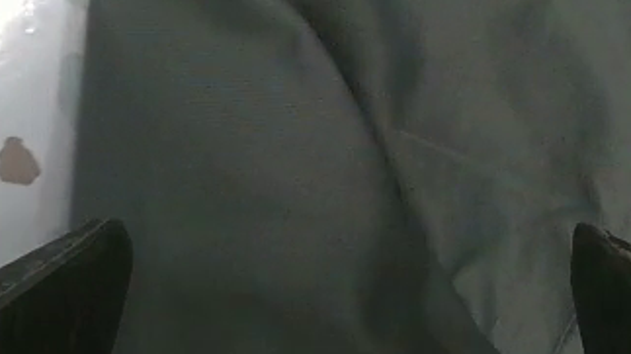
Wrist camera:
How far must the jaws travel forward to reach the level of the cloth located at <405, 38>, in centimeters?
7 cm
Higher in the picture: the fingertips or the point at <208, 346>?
The fingertips
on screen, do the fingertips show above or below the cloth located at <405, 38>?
Below
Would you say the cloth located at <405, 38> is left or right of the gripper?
Right
